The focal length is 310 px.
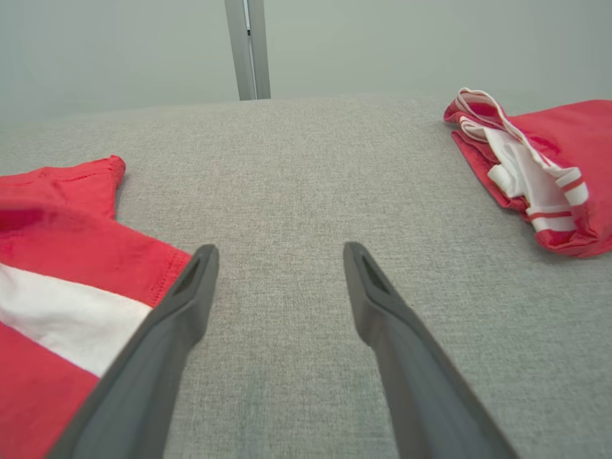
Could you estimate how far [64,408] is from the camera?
0.121m

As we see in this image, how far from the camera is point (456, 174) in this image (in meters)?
0.257

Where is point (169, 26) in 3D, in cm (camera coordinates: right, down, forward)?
(-27.5, -41.2, 60.0)

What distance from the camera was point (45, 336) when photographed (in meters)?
0.137

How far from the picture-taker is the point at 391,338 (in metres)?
0.076

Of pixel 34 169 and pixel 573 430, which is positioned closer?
pixel 573 430

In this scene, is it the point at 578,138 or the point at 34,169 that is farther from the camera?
the point at 34,169

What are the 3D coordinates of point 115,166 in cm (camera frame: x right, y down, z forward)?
(-15.5, -5.1, 24.0)

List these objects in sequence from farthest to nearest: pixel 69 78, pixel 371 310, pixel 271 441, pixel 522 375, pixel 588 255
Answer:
pixel 69 78
pixel 588 255
pixel 522 375
pixel 271 441
pixel 371 310

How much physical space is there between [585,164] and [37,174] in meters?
0.410

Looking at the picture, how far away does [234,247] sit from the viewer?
0.652ft

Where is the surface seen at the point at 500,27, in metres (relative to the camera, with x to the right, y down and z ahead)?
(0.380, -0.397, 0.646)

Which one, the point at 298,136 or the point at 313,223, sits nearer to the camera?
the point at 313,223

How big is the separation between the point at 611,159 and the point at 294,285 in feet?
0.731

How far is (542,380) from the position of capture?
0.151 m

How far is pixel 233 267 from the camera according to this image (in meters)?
0.188

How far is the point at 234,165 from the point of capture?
0.872ft

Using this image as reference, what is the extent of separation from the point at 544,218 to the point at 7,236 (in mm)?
321

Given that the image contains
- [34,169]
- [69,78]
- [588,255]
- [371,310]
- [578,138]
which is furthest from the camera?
[69,78]

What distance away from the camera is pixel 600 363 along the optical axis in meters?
0.157

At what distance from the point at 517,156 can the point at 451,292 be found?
0.115 meters

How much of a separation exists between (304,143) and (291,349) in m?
0.196

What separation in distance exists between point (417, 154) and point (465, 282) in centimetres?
13.2
